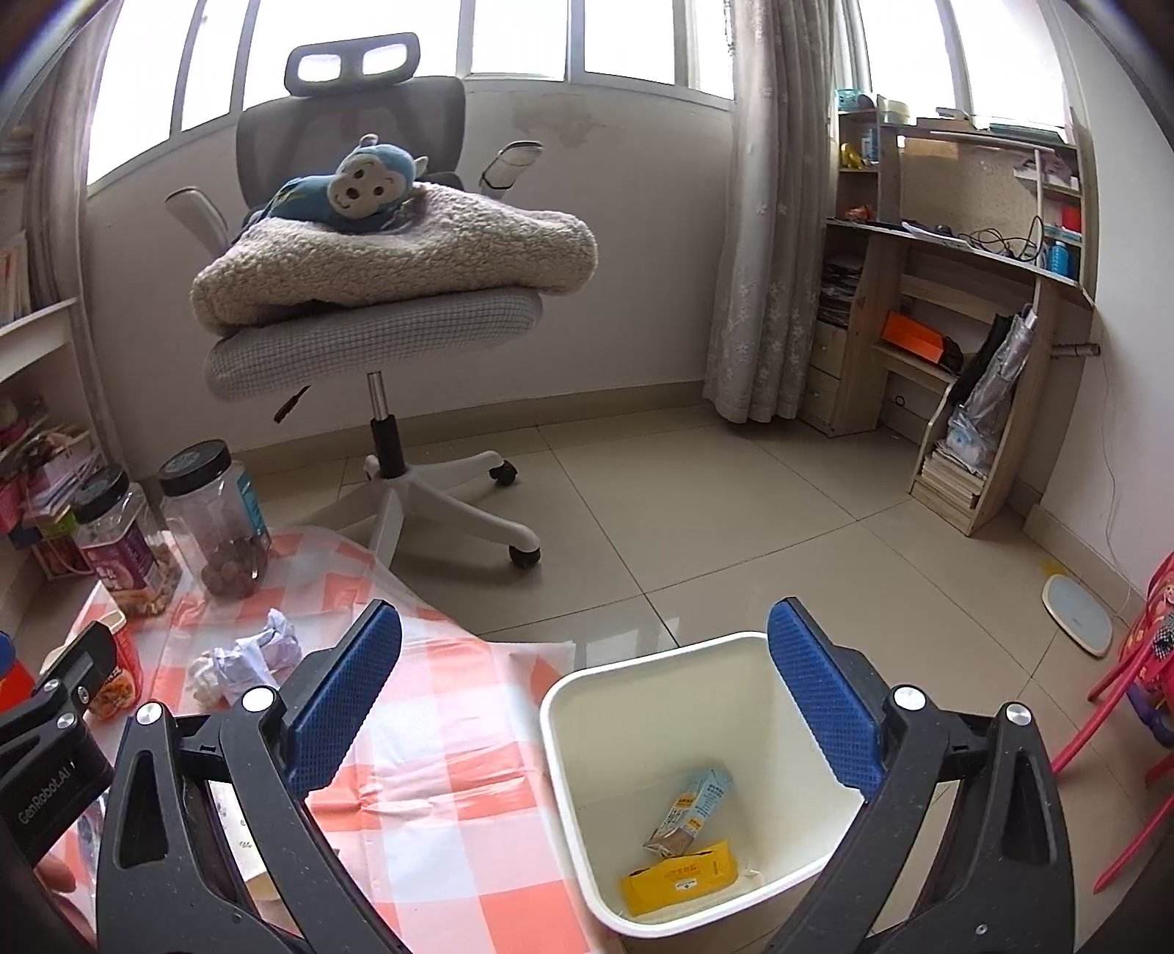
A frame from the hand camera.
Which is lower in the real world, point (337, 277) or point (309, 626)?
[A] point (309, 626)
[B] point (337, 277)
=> A
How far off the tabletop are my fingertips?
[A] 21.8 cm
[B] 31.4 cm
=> A
